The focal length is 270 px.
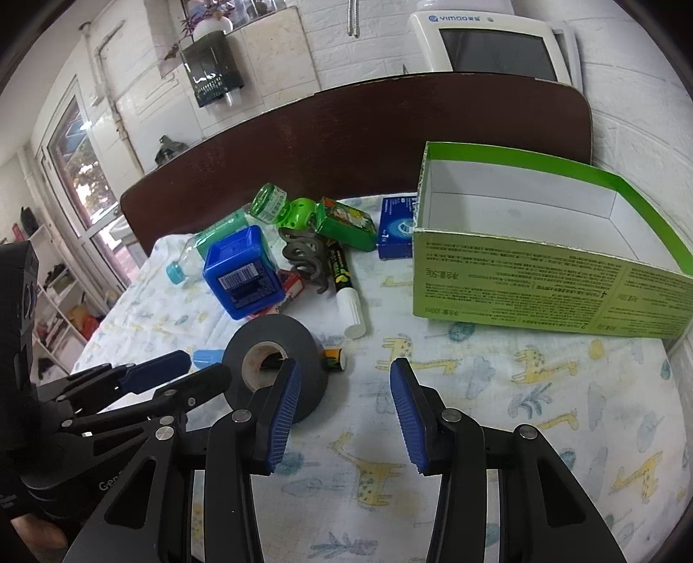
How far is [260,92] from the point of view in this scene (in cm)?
64.3

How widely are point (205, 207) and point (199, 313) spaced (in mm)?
208

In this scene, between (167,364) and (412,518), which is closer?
(412,518)

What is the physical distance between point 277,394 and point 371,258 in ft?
0.64

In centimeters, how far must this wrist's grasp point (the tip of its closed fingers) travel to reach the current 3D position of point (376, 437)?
4.8

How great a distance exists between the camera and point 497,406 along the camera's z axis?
129 millimetres

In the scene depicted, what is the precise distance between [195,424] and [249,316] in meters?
0.11

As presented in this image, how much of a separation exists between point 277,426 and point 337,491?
0.265ft

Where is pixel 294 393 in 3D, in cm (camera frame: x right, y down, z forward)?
(-2.0, 3.9, 10.2)

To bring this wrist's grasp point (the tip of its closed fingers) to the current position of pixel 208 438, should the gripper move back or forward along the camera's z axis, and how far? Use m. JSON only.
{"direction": "back", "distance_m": 0.066}

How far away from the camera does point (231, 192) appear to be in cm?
35.8

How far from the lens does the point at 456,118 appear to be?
23.8 centimetres

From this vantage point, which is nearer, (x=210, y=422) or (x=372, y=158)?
(x=210, y=422)

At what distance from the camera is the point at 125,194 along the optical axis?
387 mm

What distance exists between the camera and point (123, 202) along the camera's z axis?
40.2 centimetres

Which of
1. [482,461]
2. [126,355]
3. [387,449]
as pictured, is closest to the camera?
[482,461]

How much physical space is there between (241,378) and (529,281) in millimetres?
185

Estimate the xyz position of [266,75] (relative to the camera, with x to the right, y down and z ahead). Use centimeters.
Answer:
(-24.4, -68.7, 59.9)

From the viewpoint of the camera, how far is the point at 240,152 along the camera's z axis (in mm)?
312

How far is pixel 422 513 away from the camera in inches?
3.87

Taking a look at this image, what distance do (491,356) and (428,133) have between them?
25.1 centimetres

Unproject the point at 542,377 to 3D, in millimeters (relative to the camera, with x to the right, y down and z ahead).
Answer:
(125, 52, 130)

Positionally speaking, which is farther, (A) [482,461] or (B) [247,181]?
(B) [247,181]

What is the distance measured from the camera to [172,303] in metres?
0.31

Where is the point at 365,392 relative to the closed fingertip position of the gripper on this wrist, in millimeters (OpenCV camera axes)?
(12, 25, 33)

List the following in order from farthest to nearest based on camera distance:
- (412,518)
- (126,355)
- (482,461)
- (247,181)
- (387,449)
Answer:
(247,181)
(126,355)
(387,449)
(412,518)
(482,461)

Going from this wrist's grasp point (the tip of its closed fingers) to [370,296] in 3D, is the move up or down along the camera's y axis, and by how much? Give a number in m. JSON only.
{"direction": "up", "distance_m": 0.036}
